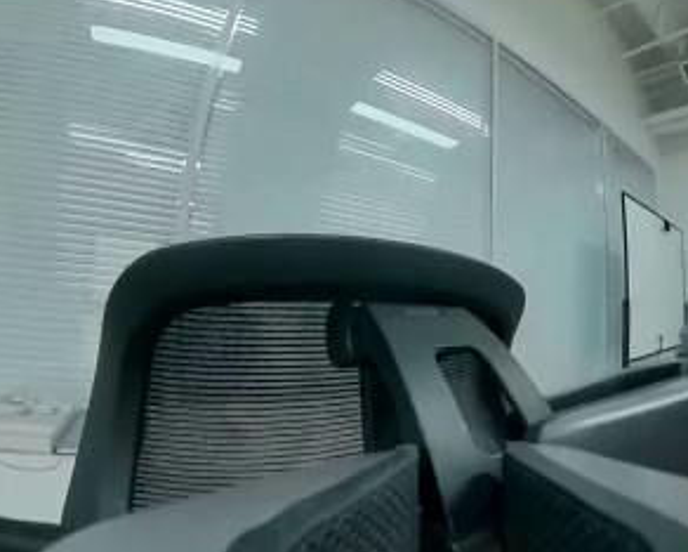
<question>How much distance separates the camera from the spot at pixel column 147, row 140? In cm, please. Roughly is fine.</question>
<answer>Approx. 91 cm</answer>
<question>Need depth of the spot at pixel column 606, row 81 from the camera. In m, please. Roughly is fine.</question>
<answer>Approx. 1.85 m</answer>
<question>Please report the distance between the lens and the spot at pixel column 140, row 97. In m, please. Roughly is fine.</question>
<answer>Approx. 0.90 m</answer>
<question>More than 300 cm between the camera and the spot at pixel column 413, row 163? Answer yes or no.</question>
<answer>No</answer>
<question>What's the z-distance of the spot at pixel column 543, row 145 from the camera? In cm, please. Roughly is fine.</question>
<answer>Approx. 152 cm</answer>
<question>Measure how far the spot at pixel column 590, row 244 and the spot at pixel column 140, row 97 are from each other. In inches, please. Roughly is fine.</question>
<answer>Approx. 83 in</answer>
